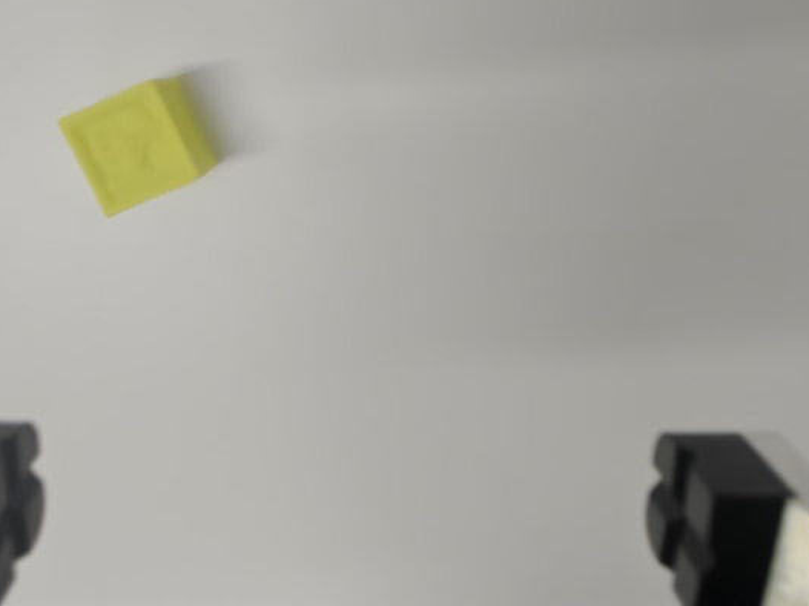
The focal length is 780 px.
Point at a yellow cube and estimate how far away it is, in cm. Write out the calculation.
Pixel: (137, 144)
Edges: (83, 169), (201, 117)
Size in the image = sqrt((201 - 83)**2 + (169 - 117)**2) = 129 px
Real size ~ 7.1 cm
Distance from the camera = focal length * real size / size in the image = 780 * 7.1 / 129 = 42.9 cm
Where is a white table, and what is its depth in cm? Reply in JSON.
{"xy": [495, 269], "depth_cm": 45.4}
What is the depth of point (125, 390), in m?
0.481
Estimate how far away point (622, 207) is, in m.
0.443
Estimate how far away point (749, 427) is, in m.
0.469
